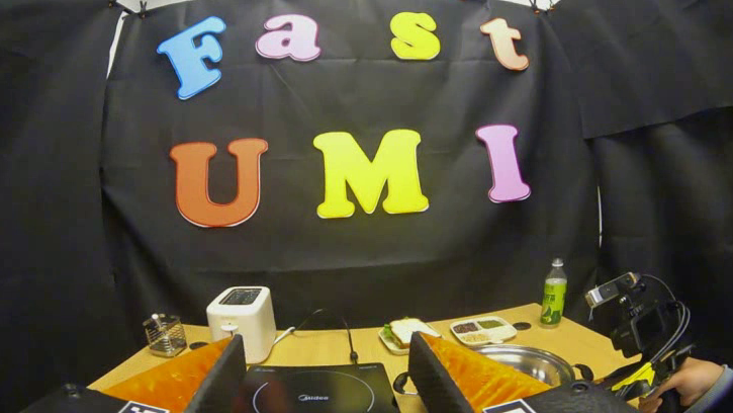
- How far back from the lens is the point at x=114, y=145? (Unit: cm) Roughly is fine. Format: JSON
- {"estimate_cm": 81}
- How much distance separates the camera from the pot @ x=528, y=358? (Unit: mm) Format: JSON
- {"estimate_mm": 491}
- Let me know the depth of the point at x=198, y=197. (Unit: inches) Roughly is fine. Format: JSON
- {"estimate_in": 34}
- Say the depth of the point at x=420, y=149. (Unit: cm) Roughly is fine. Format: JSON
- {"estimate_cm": 102}
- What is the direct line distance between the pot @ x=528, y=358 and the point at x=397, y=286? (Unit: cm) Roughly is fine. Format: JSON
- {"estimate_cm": 52}
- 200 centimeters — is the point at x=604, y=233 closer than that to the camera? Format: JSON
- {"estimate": true}
